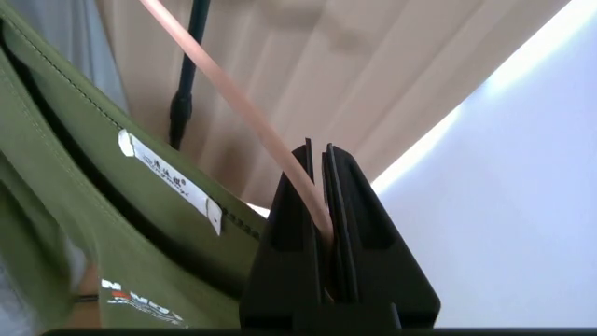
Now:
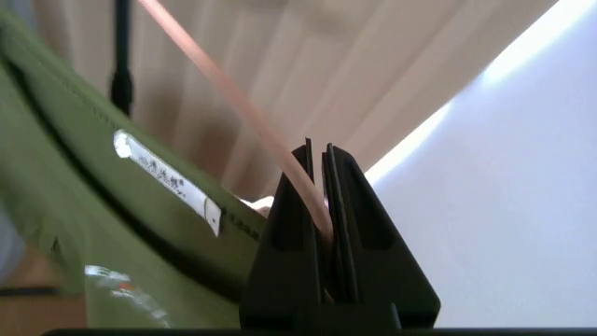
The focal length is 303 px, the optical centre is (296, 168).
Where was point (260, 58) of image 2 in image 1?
[285, 73]
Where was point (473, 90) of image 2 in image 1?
[478, 98]
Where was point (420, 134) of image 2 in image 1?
[428, 140]
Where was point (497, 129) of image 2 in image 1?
[502, 133]
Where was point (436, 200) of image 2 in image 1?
[446, 201]
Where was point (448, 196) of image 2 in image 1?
[457, 197]
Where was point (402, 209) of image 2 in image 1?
[413, 211]
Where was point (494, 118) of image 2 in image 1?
[499, 123]
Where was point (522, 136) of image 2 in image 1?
[526, 140]
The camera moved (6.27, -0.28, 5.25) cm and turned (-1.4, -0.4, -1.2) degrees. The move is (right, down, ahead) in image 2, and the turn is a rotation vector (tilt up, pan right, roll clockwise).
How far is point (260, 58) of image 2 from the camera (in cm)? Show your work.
Same point in image 1: (285, 73)
Lens distortion: small
With the camera's turn undone = (285, 73) rotated by (1.4, 0.4, 1.2) degrees = (289, 65)
Parallax in x = 289 - 260 = 29 px
Pixels from centre = 289 - 296 = -7 px
Depth = (focal length * move right - pixels from centre * move ahead) / parallax = (303 * 6.27 - (-7) * 5.25) / 29 = (1899.81 - (-36.75)) / 29 = 1936.56 / 29 = 66.8 cm
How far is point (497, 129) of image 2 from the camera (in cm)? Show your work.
Same point in image 1: (502, 133)
Lens distortion: small
With the camera's turn undone = (502, 133) rotated by (1.4, 0.4, 1.2) degrees = (506, 130)
Parallax in x = 506 - 497 = 9 px, too small to triangulate
Estimated depth ≈ 77.1 cm
